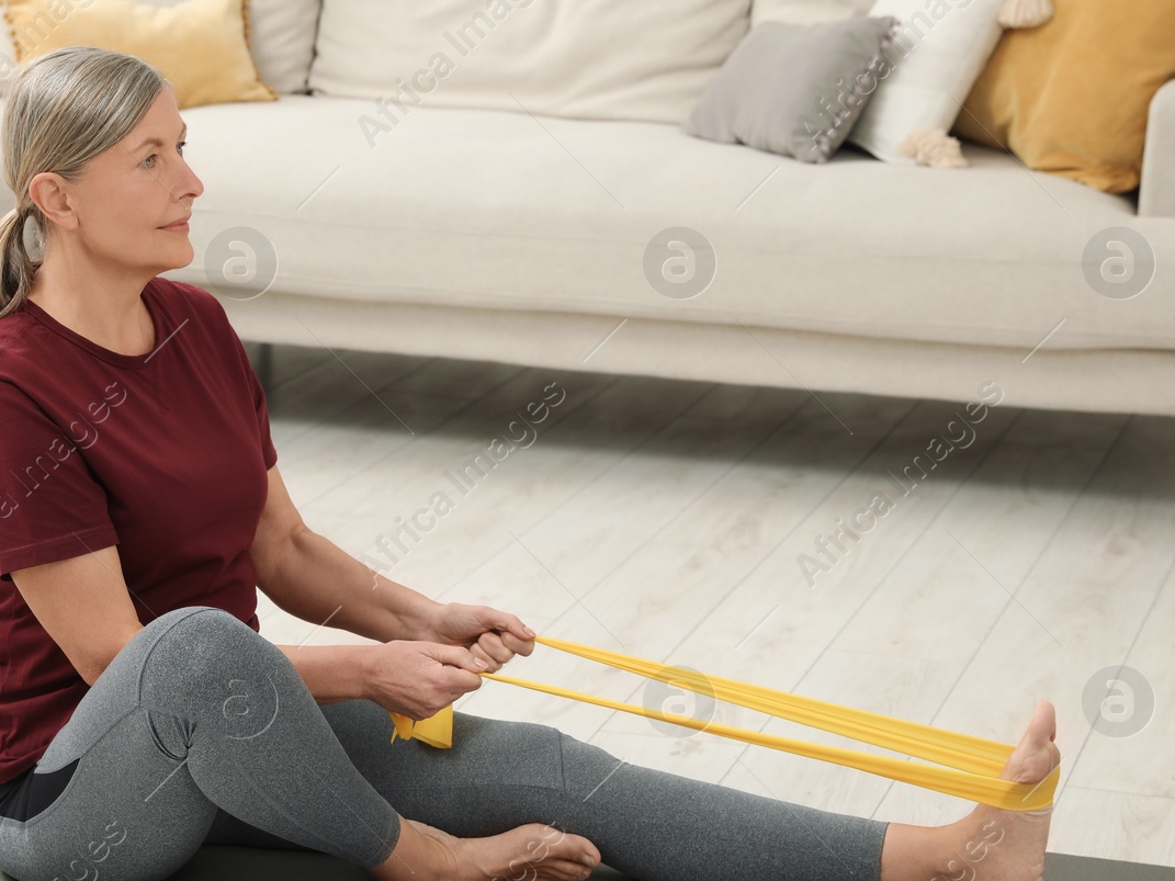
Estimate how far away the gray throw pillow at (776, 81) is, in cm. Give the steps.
Opposite edges: (684, 129), (894, 19)
Actual size ≈ 42.7 cm
Size in the image = √((894 - 684)² + (129 - 19)²) = 237 px
Focal length ≈ 1870 px
Depth = focal length × actual size / size in the image = 1870 × 42.7 / 237 = 336.9 cm
